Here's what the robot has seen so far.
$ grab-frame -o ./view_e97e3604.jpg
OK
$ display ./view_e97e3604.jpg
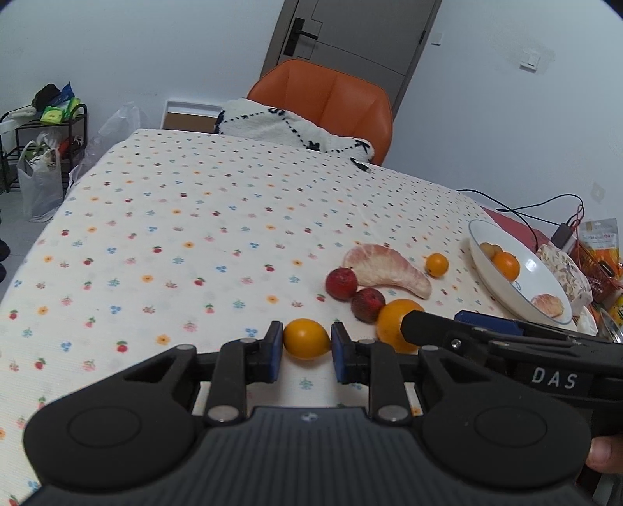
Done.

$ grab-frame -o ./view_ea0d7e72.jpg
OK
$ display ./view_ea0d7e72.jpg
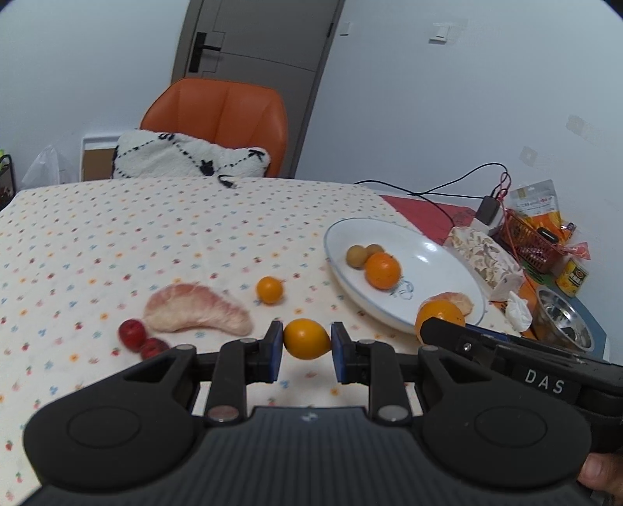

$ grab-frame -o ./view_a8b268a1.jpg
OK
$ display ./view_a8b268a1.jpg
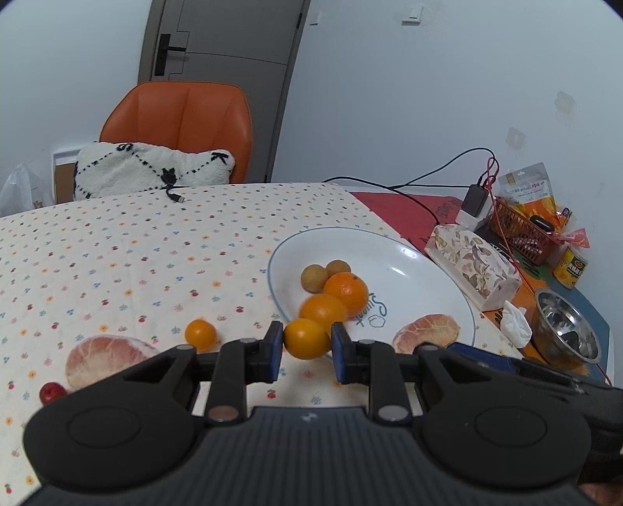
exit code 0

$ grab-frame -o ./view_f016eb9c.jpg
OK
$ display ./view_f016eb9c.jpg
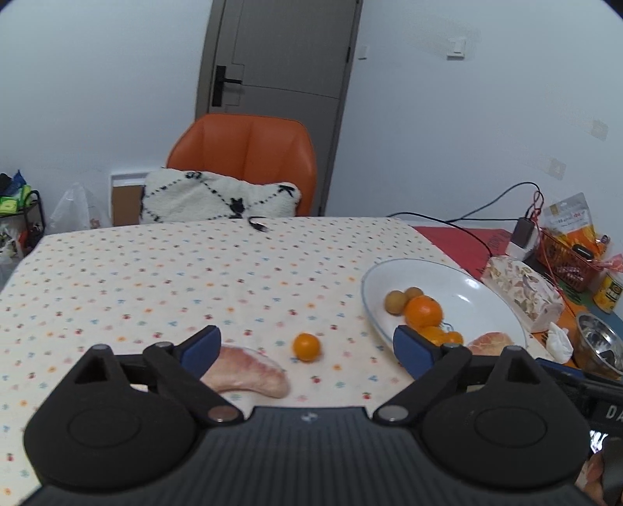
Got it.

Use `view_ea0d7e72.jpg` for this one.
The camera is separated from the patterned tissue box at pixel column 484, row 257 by 39 cm.
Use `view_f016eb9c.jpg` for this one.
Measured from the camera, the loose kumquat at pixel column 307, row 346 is 25 cm away.
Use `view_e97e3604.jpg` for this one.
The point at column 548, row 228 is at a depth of 78 cm.
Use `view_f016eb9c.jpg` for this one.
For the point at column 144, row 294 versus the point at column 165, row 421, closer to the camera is the point at column 165, row 421.
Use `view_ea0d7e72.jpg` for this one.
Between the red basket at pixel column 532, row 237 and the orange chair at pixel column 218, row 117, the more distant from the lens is the orange chair.
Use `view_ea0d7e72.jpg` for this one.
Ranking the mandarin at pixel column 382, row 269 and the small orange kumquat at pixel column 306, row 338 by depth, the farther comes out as the mandarin.
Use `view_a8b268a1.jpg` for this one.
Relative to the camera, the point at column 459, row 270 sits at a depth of 36 cm.
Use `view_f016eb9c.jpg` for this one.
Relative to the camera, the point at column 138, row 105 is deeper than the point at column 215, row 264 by 84 cm.
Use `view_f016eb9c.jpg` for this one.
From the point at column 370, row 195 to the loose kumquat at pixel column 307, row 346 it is 139 cm.
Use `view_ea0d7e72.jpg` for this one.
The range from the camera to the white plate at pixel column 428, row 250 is 39 cm.
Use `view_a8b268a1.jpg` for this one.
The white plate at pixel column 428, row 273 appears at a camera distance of 32 cm.
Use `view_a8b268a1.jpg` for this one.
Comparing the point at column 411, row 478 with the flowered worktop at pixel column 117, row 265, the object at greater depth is the flowered worktop at pixel column 117, row 265.
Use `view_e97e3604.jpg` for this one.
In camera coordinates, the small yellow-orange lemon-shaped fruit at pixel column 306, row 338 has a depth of 15 cm.
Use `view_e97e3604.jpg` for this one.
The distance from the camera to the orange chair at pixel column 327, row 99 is 87 cm.
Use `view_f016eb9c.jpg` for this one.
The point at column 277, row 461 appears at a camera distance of 5 cm.
